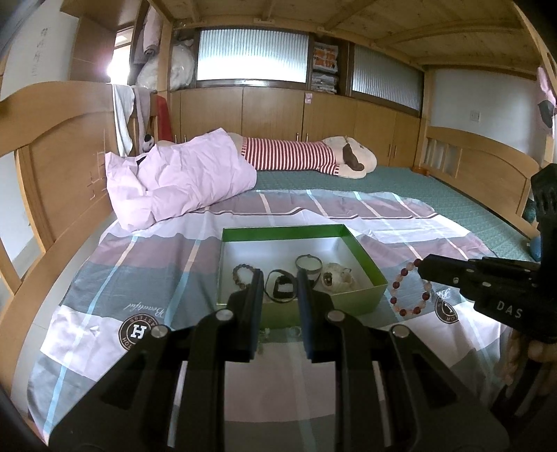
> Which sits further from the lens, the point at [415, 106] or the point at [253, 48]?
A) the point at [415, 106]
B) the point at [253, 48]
A
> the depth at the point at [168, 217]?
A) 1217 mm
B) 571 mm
B
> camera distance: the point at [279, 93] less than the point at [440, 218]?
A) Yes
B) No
B
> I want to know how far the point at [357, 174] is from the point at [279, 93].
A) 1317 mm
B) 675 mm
B
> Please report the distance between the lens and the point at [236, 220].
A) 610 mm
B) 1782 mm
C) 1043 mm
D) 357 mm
A
